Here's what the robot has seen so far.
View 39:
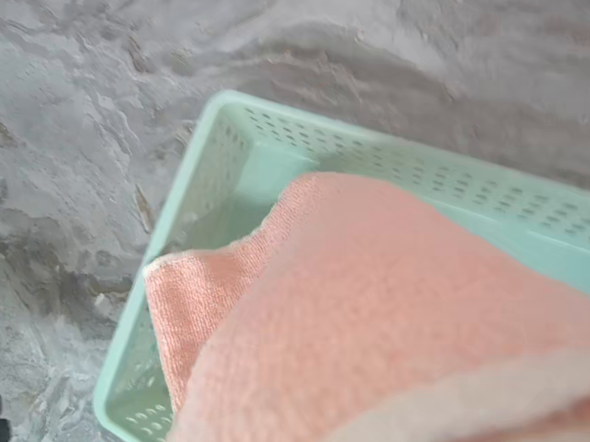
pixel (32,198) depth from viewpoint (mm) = 472
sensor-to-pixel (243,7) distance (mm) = 458
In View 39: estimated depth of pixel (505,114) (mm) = 387
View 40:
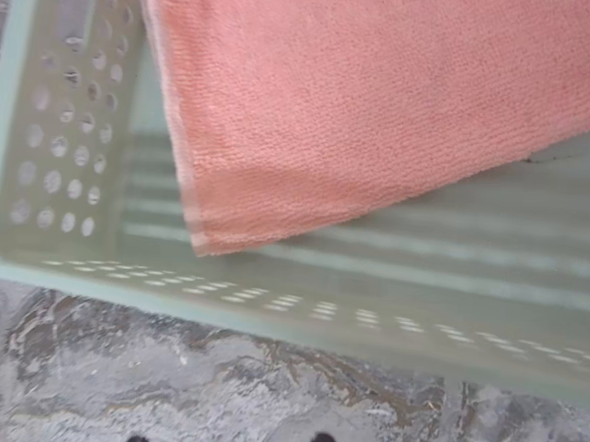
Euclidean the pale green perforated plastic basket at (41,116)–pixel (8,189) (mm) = 32
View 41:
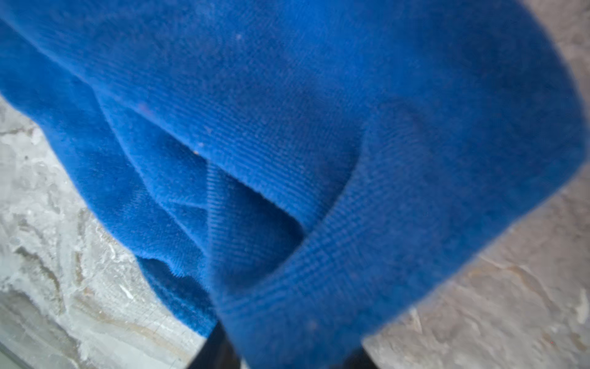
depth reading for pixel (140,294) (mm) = 125
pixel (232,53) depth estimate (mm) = 63
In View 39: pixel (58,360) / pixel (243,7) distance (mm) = 379
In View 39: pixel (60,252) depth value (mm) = 452
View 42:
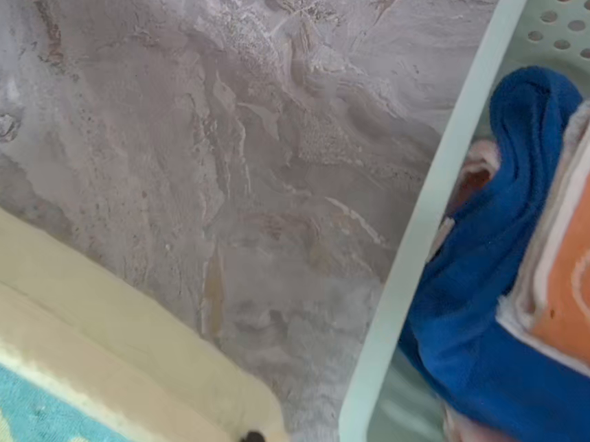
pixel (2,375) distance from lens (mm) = 262
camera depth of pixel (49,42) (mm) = 322
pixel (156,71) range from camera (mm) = 314
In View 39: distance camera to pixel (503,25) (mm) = 399
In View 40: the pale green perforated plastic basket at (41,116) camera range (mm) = 176
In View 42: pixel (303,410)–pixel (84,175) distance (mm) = 196
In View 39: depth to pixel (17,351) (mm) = 442
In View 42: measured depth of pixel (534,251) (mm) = 228
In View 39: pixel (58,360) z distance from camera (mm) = 431
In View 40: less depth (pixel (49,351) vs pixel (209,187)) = pixel (209,187)
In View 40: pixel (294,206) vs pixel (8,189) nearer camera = pixel (8,189)
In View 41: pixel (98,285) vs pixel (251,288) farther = pixel (98,285)
